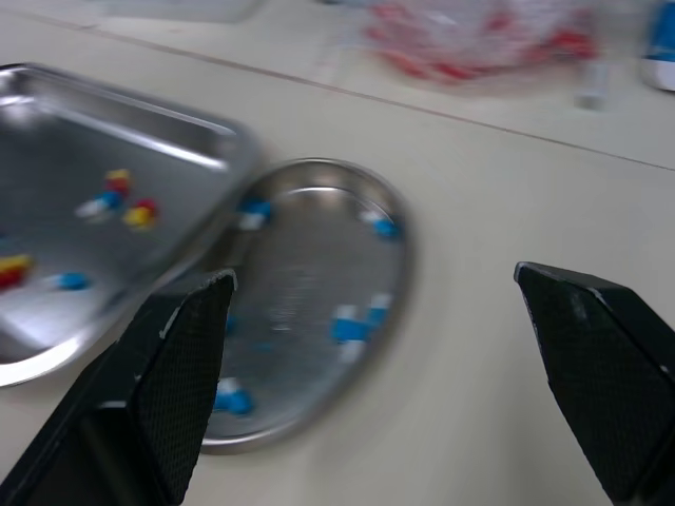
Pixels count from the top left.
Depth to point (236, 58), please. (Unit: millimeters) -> Around 389 millimetres.
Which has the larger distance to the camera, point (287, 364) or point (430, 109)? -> The more distant is point (430, 109).
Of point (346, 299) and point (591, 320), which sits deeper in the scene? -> The farther one is point (346, 299).
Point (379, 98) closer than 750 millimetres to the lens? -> Yes
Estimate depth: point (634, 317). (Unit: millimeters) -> Around 66 millimetres.
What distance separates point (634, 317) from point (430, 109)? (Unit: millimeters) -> Somewhere around 280 millimetres.
